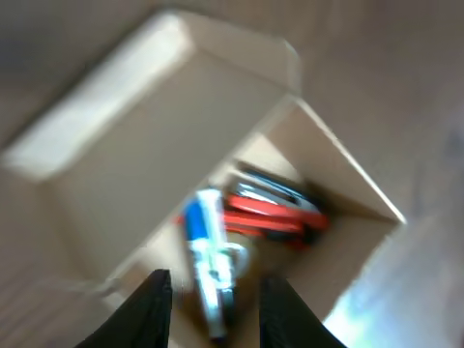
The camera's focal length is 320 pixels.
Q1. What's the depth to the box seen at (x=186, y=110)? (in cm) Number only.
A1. 26.7

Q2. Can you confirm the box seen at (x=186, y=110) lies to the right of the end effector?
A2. no

